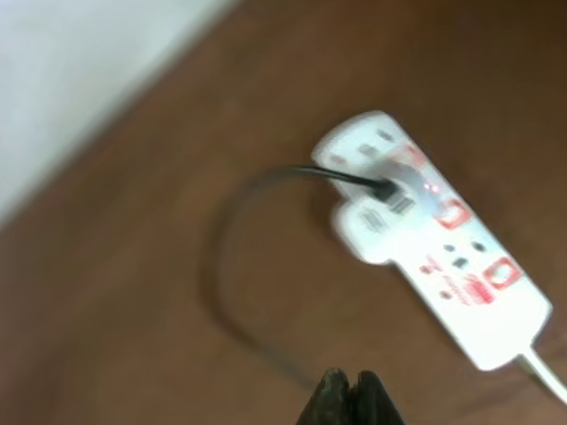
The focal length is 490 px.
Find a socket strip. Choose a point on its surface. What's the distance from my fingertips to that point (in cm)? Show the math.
Where the fingertips would meet: pixel (354, 394), depth ≈ 9.5 cm
Socket strip: pixel (470, 282), depth ≈ 34.2 cm
Forward = object depth - fingertip depth = 34.2 - 9.5 = 24.7 cm
Right of the fingertips ≈ 8.2 cm
Down from the fingertips ≈ 1.2 cm
Total distance = √(forward² + right² + down²) = √(24.7² + 8.2² + 1.2²) = 26.1 cm
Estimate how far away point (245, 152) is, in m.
0.434
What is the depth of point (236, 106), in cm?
44.4
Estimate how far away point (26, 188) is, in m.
0.490
